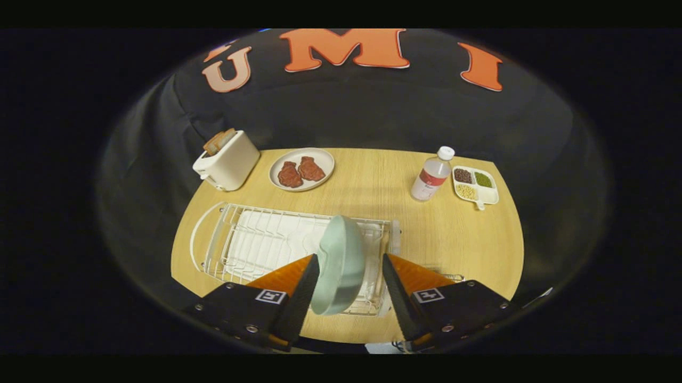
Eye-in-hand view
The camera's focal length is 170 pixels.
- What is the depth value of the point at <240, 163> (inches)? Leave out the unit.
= 19
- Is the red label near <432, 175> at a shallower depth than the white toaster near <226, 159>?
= yes
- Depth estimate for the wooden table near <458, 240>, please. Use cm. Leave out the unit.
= 35
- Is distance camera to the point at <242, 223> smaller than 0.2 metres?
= no
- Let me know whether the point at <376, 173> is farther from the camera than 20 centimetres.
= yes
